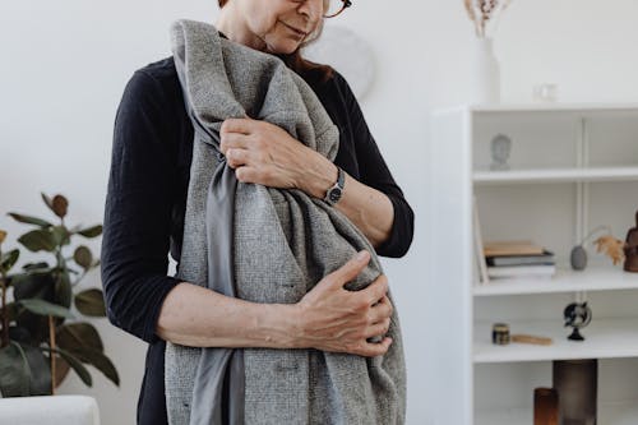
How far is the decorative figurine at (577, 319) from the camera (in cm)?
254.3
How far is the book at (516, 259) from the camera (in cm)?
252.5
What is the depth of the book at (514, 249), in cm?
257.6
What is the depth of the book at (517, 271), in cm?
251.2
